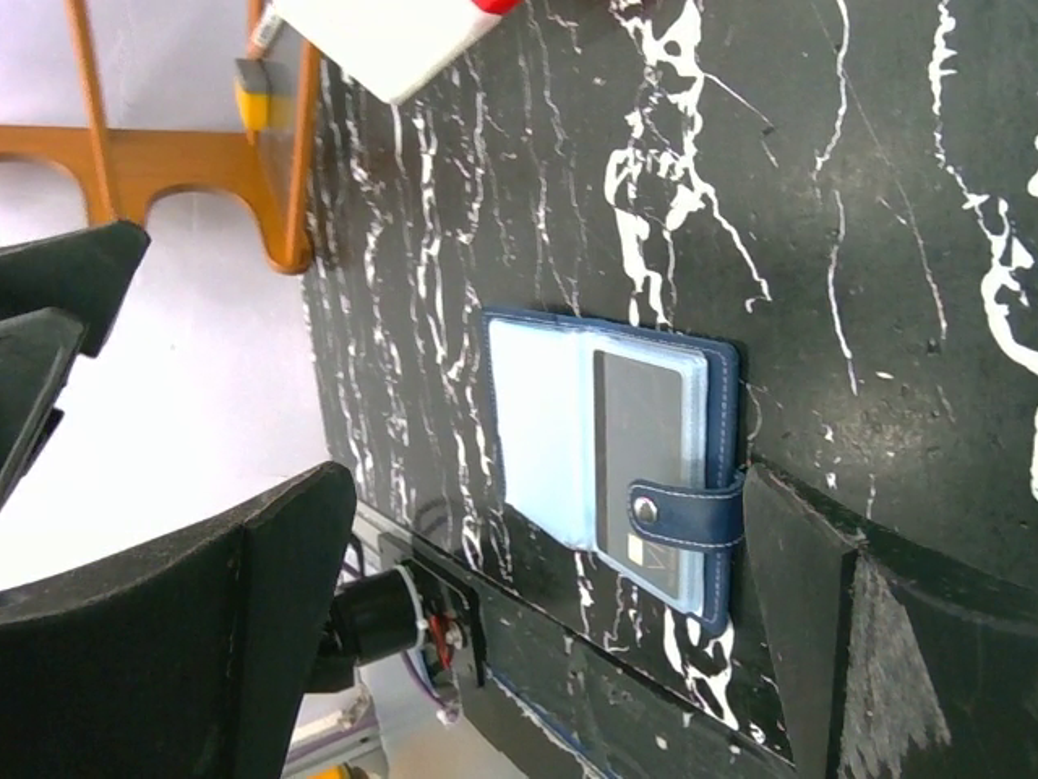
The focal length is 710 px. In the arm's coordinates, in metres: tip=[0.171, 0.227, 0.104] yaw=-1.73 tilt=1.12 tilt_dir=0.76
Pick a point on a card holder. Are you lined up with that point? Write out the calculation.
Card holder: at (615, 393)
Spot straight below the gripper: (833, 406)
Gap right in the image ≈ -0.089 m
Gap up in the image ≈ -0.016 m
Image right, in the arm's axes = (cos(yaw), sin(yaw)) = (cos(-1.73), sin(-1.73)) = (-0.159, -0.987)
Image up, in the arm's axes = (-sin(yaw), cos(yaw)) = (0.987, -0.159)
Move = gap right × image right + gap up × image up = -0.089 × (-0.159, -0.987) + (-0.016) × (0.987, -0.159) = (-0.002, 0.090) m
Target = tip + move = (0.171, 0.227) + (-0.002, 0.090) = (0.169, 0.317) m
Length of the move = √((-0.002)² + 0.090²) = 0.090 m
Lined up (within 0.02 m)? 0.090 ≥ 0.02, so no
